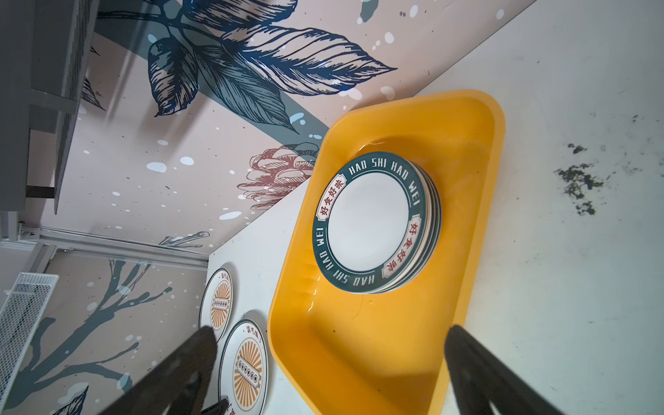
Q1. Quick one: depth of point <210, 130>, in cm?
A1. 40.9

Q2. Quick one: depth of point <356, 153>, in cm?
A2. 39.9

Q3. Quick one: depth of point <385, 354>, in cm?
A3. 28.9

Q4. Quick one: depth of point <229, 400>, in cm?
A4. 47.6

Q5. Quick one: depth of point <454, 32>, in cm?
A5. 32.5

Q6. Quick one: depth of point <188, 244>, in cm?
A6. 71.7

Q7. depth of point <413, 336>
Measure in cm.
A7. 27.3

